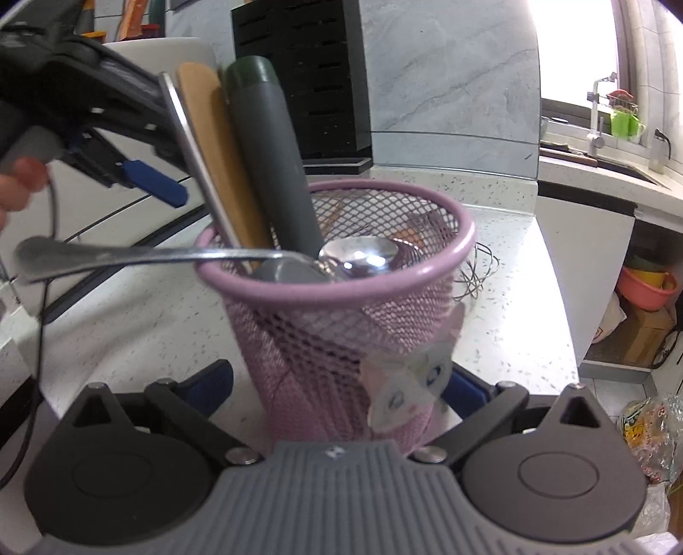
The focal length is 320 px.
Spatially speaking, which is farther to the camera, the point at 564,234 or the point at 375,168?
the point at 564,234

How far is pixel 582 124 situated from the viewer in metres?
1.002

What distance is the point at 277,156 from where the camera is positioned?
3.49 inches

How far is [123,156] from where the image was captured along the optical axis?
174 millimetres

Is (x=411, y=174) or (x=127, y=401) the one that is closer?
(x=127, y=401)

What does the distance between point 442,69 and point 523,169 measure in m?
0.150

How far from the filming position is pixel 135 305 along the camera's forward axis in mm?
241

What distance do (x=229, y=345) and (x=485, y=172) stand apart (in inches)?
13.20

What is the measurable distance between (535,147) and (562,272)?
668mm

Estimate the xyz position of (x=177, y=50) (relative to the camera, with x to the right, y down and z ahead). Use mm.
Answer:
(-214, -315, 294)

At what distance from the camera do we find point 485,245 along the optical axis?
26.7cm

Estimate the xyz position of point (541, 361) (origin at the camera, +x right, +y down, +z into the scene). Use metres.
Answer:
(0.115, 0.042, 0.151)

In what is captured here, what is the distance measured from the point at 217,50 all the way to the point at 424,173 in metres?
0.367

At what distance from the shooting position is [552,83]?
3.377ft

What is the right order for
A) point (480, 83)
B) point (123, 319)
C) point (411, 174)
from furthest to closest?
point (411, 174), point (480, 83), point (123, 319)

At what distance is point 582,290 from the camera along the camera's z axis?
2.522ft

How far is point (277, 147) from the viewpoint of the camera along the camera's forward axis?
0.088m

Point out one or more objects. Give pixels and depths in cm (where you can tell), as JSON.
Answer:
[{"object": "wooden handle", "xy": [218, 149]}, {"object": "pink mesh cup", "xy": [342, 325]}, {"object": "crumpled sticker", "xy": [410, 380]}, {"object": "metal handle", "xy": [192, 157], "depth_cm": 7.9}, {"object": "metal spoon", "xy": [171, 253]}, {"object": "dark green handle", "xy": [273, 157], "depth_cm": 8.8}]
